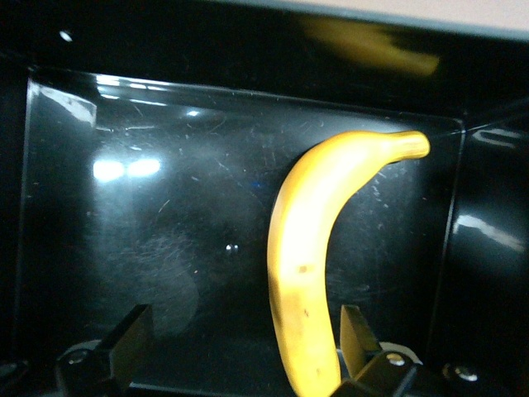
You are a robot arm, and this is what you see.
[request] how much to move the arm left or right and up or down so it lines up with the banana seen at (x=340, y=165)
Give it in meters.
[reply] right 0.053 meters, then up 0.082 meters
[request] Work out how far the banana seen at (x=340, y=165) is from the camera's viewpoint. Give it in meters.
[reply] 0.186 meters
